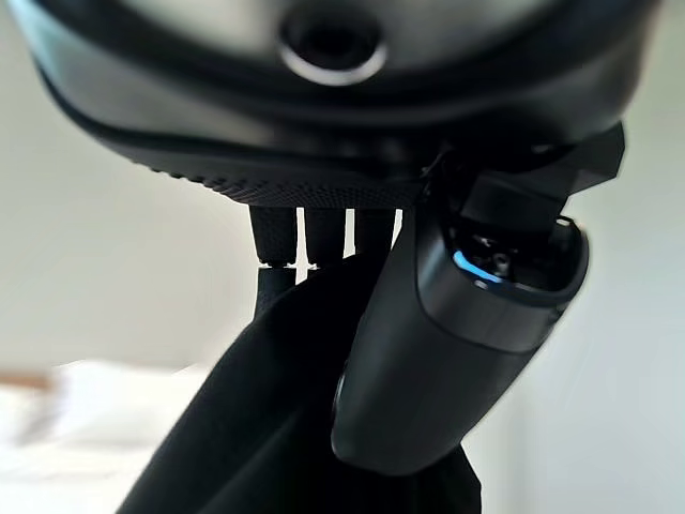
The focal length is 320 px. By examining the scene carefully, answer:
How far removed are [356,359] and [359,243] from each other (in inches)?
2.59

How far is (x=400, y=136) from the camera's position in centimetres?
5.7

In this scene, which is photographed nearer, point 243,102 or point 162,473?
point 243,102

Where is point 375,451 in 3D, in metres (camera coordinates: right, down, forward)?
(0.004, 0.047, 0.084)

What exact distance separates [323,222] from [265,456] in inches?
3.31

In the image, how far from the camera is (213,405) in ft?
0.29

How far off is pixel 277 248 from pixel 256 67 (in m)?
0.10

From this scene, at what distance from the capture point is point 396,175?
6.7 centimetres

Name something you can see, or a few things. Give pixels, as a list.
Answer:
- black cloth [268,428]

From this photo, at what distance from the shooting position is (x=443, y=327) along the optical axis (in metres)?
0.06

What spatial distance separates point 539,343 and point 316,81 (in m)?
0.06

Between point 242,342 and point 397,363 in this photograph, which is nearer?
point 397,363

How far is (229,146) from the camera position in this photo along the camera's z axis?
2.37 inches

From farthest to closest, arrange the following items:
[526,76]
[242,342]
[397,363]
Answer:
[242,342] → [397,363] → [526,76]

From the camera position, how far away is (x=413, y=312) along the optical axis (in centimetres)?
6.4

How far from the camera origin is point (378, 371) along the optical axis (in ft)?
0.24

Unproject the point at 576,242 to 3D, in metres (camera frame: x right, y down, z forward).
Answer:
(0.046, -0.006, 0.068)

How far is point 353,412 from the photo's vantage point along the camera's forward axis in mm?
81
